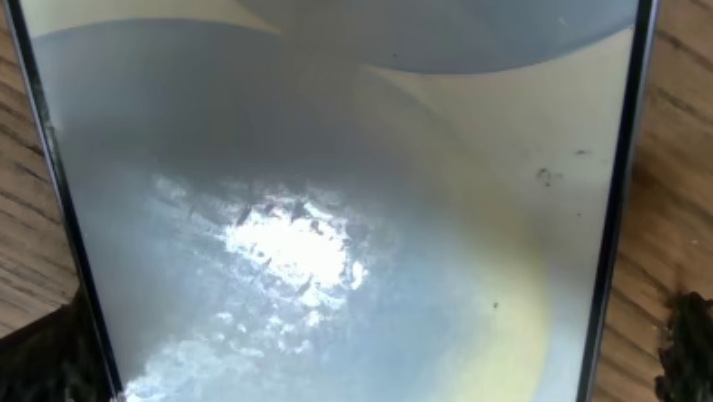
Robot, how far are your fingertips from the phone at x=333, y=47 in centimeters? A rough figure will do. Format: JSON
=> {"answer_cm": 5}
